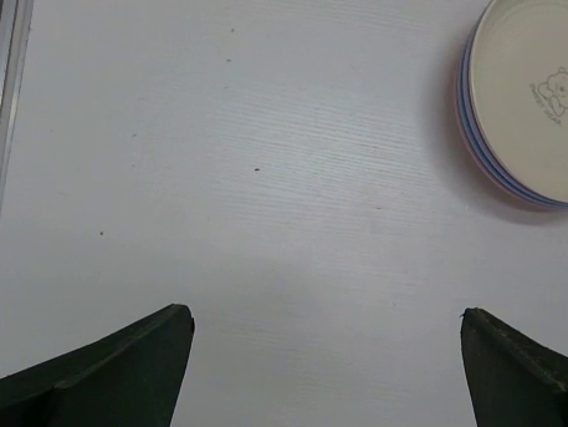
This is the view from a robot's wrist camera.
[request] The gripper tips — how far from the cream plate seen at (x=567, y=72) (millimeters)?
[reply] 394 millimeters.
